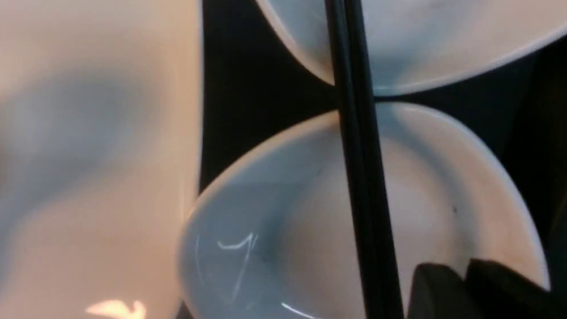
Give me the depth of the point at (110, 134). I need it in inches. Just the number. 8.0
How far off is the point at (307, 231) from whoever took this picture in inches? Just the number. 8.6
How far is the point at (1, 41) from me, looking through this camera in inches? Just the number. 7.7
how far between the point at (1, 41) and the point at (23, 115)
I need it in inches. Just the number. 1.2
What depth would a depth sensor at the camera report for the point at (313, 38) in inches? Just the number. 7.3
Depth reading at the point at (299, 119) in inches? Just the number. 7.9
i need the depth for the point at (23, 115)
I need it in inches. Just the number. 8.0
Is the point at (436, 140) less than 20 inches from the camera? yes
